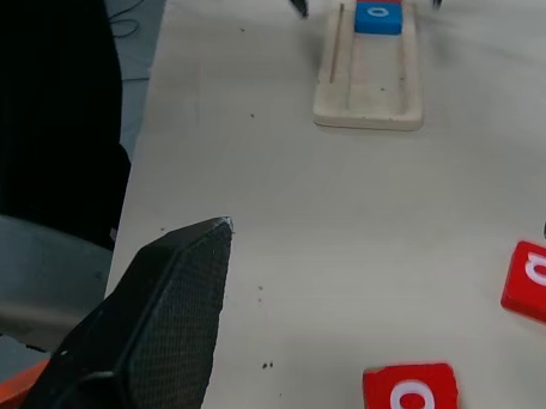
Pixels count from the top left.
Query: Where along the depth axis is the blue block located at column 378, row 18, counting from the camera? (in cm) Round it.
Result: The depth is 32cm.
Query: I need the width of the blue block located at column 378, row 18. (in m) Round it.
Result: 0.03m or so.
